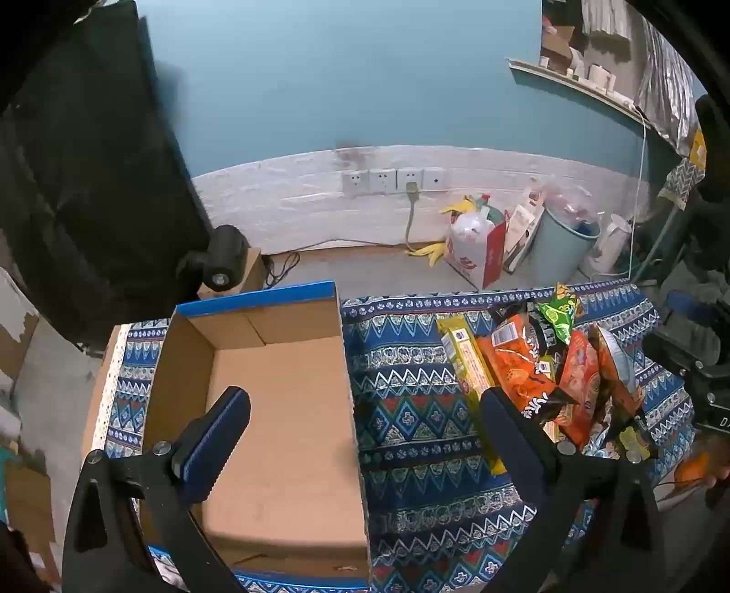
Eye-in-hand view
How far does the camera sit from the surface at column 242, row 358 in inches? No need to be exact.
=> The surface at column 242, row 358 sits 15 in from the camera.
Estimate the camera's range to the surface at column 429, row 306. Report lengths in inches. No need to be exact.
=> The range from the camera to the surface at column 429, row 306 is 16 in.
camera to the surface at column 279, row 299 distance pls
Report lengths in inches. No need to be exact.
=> The camera is separated from the surface at column 279, row 299 by 13 in.
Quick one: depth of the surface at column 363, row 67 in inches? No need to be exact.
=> Seen from the camera, the surface at column 363, row 67 lies at a depth of 21 in.
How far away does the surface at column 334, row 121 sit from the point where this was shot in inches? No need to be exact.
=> Along the camera's viewing axis, the surface at column 334, row 121 is 26 in out.
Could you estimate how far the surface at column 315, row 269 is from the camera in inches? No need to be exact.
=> Relative to the camera, the surface at column 315, row 269 sits at a depth of 40 in.
